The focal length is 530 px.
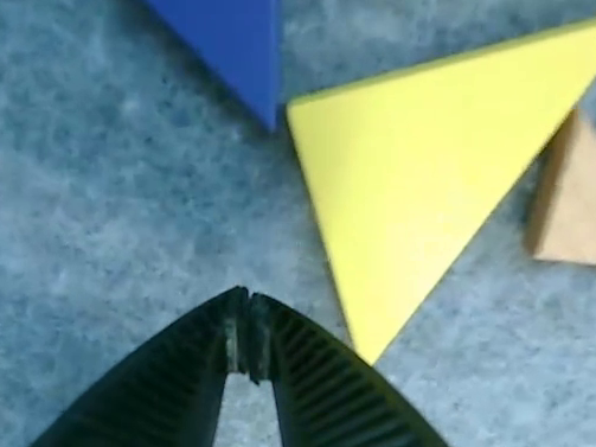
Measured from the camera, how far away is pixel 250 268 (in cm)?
13.3

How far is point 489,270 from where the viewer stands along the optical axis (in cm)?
13.4

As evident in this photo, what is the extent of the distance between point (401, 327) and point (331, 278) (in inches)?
0.93

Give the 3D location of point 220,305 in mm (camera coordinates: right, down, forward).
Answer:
(-16, 17, 112)

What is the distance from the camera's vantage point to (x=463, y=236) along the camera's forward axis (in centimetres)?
12.0

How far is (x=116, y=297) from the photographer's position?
5.34 inches

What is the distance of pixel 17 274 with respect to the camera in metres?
0.133

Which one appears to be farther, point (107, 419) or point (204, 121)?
point (204, 121)

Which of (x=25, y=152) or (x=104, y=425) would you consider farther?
(x=25, y=152)

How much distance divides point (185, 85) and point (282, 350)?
0.196ft

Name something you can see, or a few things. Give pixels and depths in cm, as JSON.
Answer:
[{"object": "tan triangle", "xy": [587, 205], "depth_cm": 11.6}, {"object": "yellow triangle", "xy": [427, 163], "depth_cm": 11.3}]

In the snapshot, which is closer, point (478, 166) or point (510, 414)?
point (478, 166)

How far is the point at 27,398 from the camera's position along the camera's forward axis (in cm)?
14.8

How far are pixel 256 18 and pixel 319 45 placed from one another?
0.055ft

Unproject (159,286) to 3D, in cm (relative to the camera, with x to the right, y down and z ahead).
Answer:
(-3.5, 1.6, 13.5)

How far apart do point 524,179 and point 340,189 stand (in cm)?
4.4

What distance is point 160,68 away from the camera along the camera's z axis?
0.372ft

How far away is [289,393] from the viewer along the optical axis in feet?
0.316
